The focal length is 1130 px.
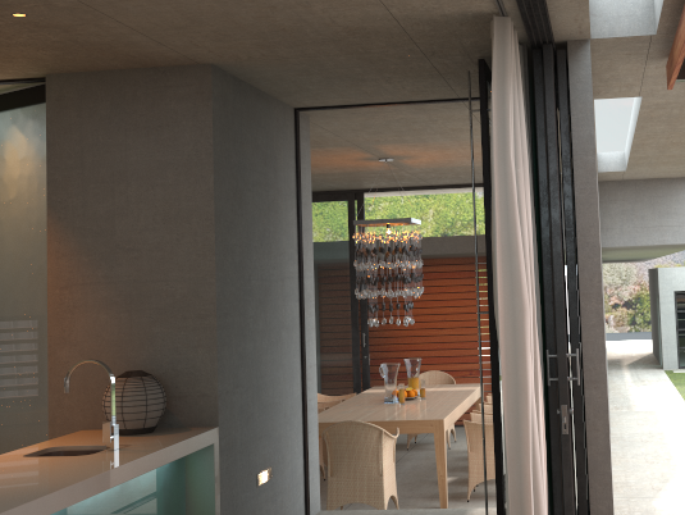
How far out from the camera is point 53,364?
22.0 feet

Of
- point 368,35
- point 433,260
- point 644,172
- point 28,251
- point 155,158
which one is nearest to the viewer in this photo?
point 368,35

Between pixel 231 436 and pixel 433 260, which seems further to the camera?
pixel 433 260

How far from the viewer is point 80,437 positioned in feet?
20.8

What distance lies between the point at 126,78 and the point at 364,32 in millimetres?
1604

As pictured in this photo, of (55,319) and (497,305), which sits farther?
(55,319)

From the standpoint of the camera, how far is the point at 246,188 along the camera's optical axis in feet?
23.3

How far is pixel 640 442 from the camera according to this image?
1314 cm

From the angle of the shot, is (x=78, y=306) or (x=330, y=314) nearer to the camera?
(x=78, y=306)

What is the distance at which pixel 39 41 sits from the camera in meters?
5.88

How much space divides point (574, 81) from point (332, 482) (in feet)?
14.9

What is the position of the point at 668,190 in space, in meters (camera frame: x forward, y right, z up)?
(15.25, 4.50, 0.92)

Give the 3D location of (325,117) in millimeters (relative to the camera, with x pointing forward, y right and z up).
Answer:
(8737, -127, 1082)

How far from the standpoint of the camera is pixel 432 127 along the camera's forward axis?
373 inches

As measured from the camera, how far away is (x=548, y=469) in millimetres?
6331

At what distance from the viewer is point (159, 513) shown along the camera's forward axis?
19.9 ft

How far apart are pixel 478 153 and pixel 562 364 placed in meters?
5.87

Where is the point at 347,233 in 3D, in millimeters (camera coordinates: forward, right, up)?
(15605, 77, 329)

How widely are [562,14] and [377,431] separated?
15.4 ft

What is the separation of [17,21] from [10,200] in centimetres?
207

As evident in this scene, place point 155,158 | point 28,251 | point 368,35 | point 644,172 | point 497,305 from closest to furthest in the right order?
1. point 497,305
2. point 368,35
3. point 155,158
4. point 28,251
5. point 644,172

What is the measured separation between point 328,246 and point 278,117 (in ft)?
25.8

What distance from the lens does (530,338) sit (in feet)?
18.3
